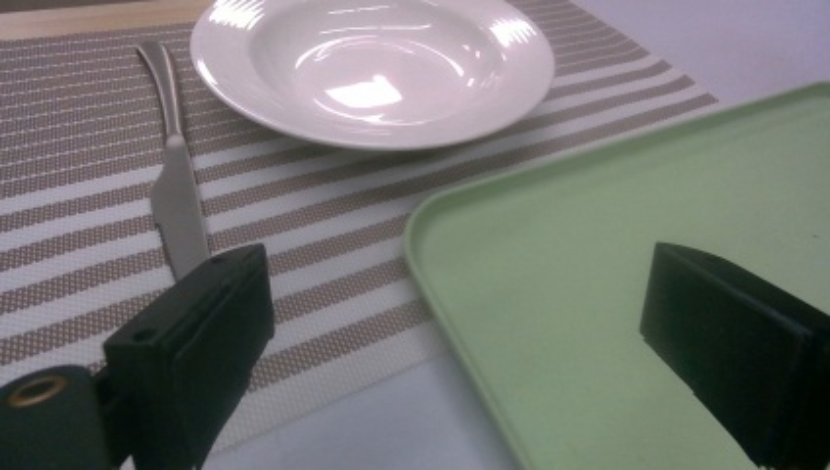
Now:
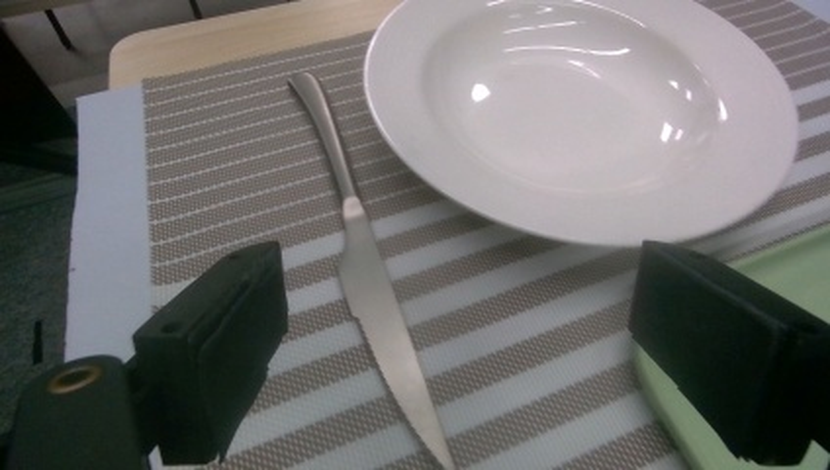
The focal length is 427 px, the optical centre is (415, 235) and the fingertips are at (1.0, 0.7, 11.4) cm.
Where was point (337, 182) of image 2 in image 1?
[166, 126]
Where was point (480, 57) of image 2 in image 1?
[309, 34]
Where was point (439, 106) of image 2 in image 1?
[268, 68]
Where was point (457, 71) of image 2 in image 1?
[288, 45]
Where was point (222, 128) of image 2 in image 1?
[62, 83]
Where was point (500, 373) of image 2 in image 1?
[287, 266]
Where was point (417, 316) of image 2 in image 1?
[220, 226]
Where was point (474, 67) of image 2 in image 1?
[304, 42]
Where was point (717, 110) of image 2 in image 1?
[499, 60]
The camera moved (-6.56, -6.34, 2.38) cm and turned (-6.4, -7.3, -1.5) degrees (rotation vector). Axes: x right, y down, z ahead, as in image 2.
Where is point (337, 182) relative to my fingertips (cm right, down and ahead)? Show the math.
In image 1: (166, 126)
Lens distortion: small
Without the rotation = (166, 126) rotated by (6.4, 7.3, 1.5) degrees = (230, 76)
Disparity in x = 230 - 337 = -107 px
Pixels from centre = 230 - 415 = -185 px
Depth = (focal length · move right - pixels from centre · move ahead) / disparity = (427 · (-6.56) - (-185) · 2.38) / (-107) = (-2801.12 - (-440.3)) / (-107) = -2360.82 / (-107) = 22.1 cm
Right of the camera = (x - centre x) · depth / focal length = (337 - 415) · 22.1 / 427 = -4.0 cm
Down from the camera = (y - centre y) · depth / focal length = (182 - 235) · 22.1 / 427 = -2.7 cm
Offset = (right, down, depth) - fingertips = (-4.0, -2.7, 22.1) - (1.0, 0.7, 11.4) = (-5.0, -3.4, 10.7) cm
Is that point where the fingertips would close? no
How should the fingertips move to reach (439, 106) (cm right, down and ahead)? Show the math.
In image 1: (268, 68)
Lens distortion: small
Without the rotation = (268, 68) rotated by (6.4, 7.3, 1.5) degrees = (326, 14)
Disparity in x = 326 - 439 = -113 px
Pixels from centre = 326 - 415 = -89 px
Depth = (focal length · move right - pixels from centre · move ahead) / disparity = (427 · (-6.56) - (-89) · 2.38) / (-113) = (-2801.12 - (-211.82)) / (-113) = -2589.3 / (-113) = 22.9 cm
Right of the camera = (x - centre x) · depth / focal length = (439 - 415) · 22.9 / 427 = 1.3 cm
Down from the camera = (y - centre y) · depth / focal length = (106 - 235) · 22.9 / 427 = -6.9 cm
Offset = (right, down, depth) - fingertips = (1.3, -6.9, 22.9) - (1.0, 0.7, 11.4) = (0.3, -7.6, 11.5) cm
Is that point where the fingertips would close? no
